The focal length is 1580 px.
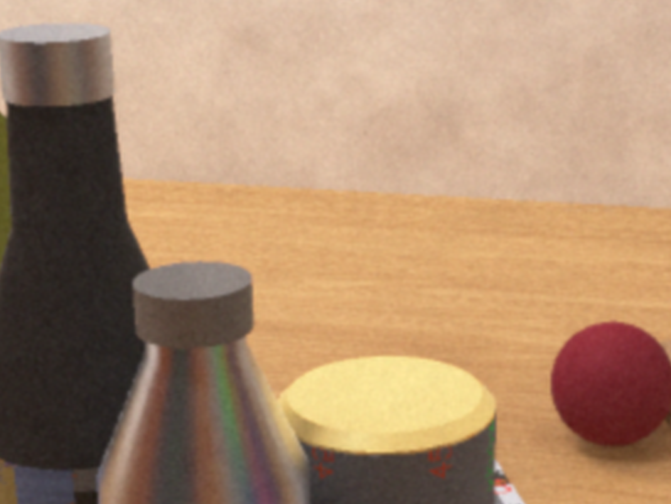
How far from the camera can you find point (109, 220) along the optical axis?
0.442m

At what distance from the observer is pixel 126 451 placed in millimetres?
406

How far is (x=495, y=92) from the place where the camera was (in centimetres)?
108.2

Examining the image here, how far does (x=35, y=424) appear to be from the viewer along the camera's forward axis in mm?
440

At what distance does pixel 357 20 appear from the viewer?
109.3cm
